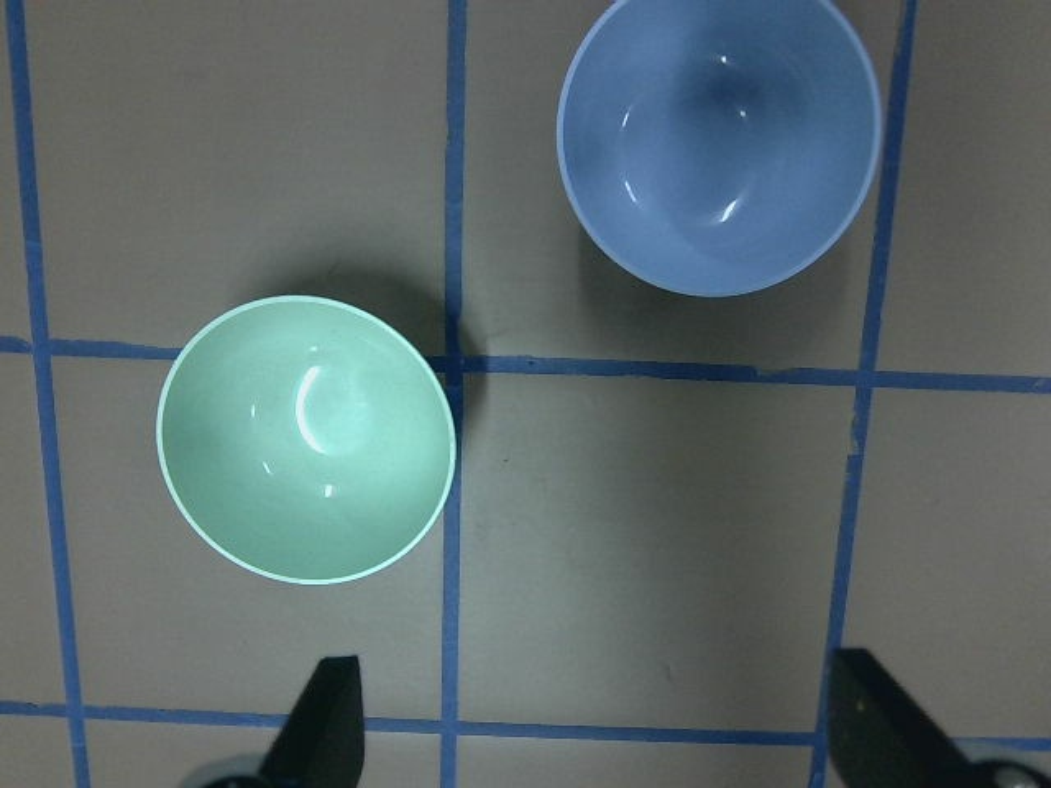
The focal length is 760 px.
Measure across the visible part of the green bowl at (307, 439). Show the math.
Actual size ≈ 15.0 cm
Edge pixels: (198, 333), (411, 545)
Size in pixels = √((411 − 198)² + (545 − 333)²) = 301 px
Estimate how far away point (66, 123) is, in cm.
42.0
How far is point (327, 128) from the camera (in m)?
0.420
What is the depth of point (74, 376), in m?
0.448
